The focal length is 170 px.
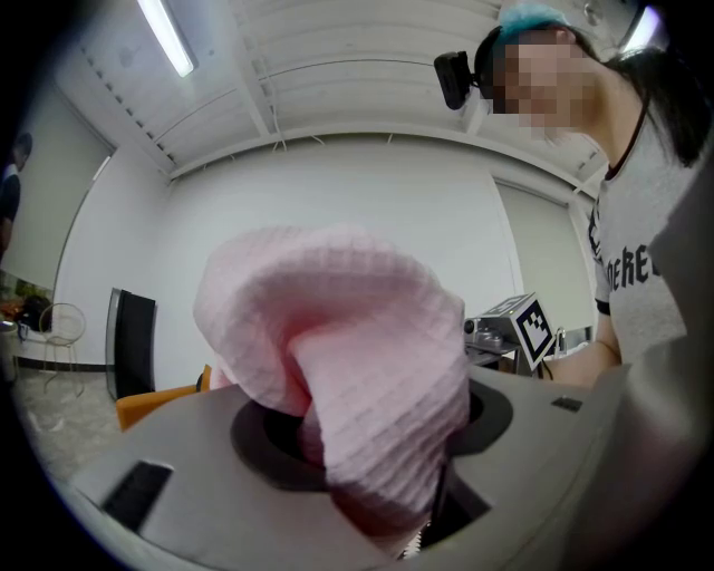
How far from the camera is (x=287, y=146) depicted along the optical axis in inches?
57.48

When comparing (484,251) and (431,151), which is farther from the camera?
(431,151)

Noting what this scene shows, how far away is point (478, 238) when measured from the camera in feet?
3.570

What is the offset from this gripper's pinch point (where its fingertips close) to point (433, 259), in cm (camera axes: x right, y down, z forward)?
(46.0, -20.7, 94.9)

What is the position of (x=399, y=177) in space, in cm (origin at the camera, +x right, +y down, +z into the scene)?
(31.0, -86.7, 124.9)

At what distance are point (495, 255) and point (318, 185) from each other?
1.497m

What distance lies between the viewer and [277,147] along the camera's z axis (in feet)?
4.788

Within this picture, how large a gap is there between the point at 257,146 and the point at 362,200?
4.775 ft

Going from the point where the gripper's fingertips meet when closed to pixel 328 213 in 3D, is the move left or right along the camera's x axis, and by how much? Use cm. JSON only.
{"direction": "left", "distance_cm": 25.9}

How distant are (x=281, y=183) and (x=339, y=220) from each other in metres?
0.737

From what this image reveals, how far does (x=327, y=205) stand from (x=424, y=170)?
35.55 inches

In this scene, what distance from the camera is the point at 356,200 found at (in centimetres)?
120.6

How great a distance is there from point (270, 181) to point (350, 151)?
2.664 ft

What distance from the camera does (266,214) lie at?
4.043ft

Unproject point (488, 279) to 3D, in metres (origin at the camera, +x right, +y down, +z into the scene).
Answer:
(0.867, -0.021, 1.009)

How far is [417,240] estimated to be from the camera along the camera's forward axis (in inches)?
43.26

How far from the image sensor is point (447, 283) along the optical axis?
1015 mm

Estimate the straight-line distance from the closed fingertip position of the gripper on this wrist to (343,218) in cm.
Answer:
119.0

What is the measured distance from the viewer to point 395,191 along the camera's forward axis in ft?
3.979

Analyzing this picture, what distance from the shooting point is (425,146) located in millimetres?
1355

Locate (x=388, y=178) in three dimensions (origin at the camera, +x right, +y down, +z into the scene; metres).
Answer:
(0.216, -0.850, 1.248)

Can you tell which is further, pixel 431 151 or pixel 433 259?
pixel 431 151

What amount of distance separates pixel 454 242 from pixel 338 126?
4.801 ft
